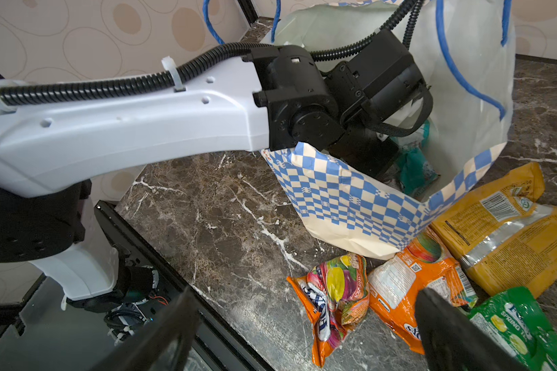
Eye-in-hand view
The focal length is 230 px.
Along the tool's pointing axis, how far past the tip is the yellow-orange packet at 515,241? A rough figure will do. Tell me briefly.
=> Still 188 millimetres.
Q: in the gripper frame, how should the end effector translate to align with the green snack packet at 510,317? A rough figure will do. Answer in a sentence.
=> The offset is 253 millimetres right and 187 millimetres down.
By how much, and which way, is the yellow-orange packet at 515,241 off to the side of the gripper? A rough figure will do. Tell me briefly.
=> Should be 296 millimetres right.
What's the remaining forward stroke to the green snack packet at 510,317? A rough figure will do. Tell me briefly.
=> Still 117 millimetres.
